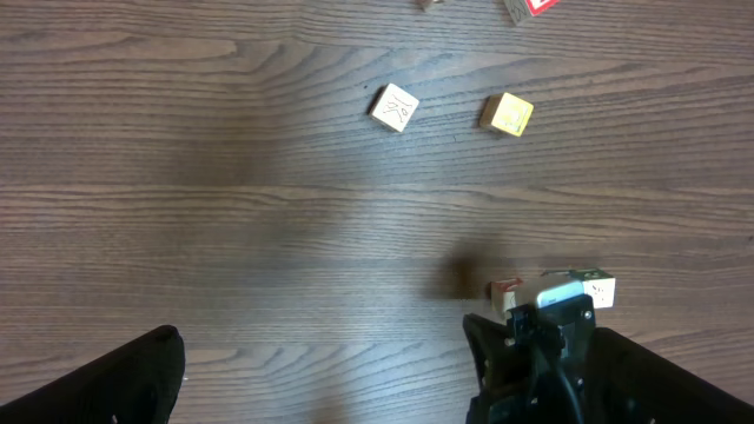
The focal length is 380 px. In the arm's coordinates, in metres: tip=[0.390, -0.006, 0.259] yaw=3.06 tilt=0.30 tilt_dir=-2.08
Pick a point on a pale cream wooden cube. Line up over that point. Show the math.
Pale cream wooden cube: at (394, 110)
Going straight down, the gripper lands at: (341, 196)
Offset right in the picture ≈ 0.042 m
Offset up in the picture ≈ 0.077 m
Picture right, in the arm's axes = (cos(yaw), sin(yaw)) = (cos(3.06), sin(3.06)) = (-0.997, 0.082)
Picture up, in the arm's axes = (-sin(yaw), cos(yaw)) = (-0.082, -0.997)
Move = offset right * picture right + offset up * picture up = 0.042 * (-0.997, 0.082) + 0.077 * (-0.082, -0.997) = (-0.048, -0.073) m
Goal = tip + move = (0.390, -0.006) + (-0.048, -0.073) = (0.342, -0.079) m
Distance to move = sqrt((-0.048)^2 + (-0.073)^2) = 0.087 m
Lined up to begin with (within 0.02 m)? 0.087 >= 0.02, so no
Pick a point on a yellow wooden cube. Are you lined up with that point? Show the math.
Yellow wooden cube: at (507, 116)
Going straight down, the gripper lands at: (341, 196)
Offset right in the picture ≈ 0.140 m
Offset up in the picture ≈ 0.074 m
Picture right, in the arm's axes = (cos(yaw), sin(yaw)) = (cos(3.06), sin(3.06)) = (-0.997, 0.082)
Picture up, in the arm's axes = (-sin(yaw), cos(yaw)) = (-0.082, -0.997)
Move = offset right * picture right + offset up * picture up = 0.140 * (-0.997, 0.082) + 0.074 * (-0.082, -0.997) = (-0.146, -0.062) m
Goal = tip + move = (0.390, -0.006) + (-0.146, -0.062) = (0.244, -0.068) m
Distance to move = sqrt((-0.146)^2 + (-0.062)^2) = 0.159 m
Lined up (within 0.02 m)? 0.159 >= 0.02, so no
